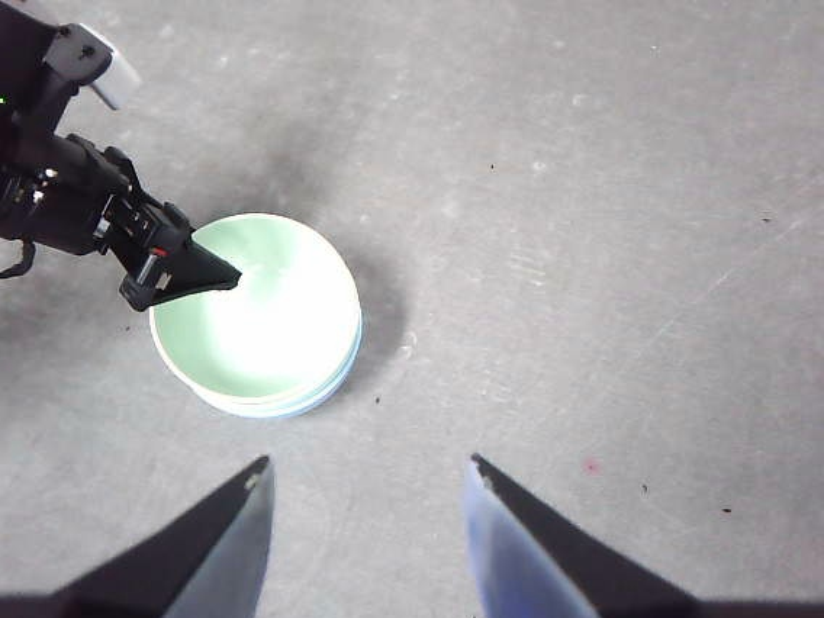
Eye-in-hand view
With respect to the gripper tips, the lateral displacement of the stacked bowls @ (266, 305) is 8.0 cm left.
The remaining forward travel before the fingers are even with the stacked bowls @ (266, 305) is 36.2 cm.
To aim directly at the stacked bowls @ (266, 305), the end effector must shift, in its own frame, down.
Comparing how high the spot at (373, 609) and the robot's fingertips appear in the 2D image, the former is lower.
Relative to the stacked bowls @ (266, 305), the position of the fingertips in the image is lower.
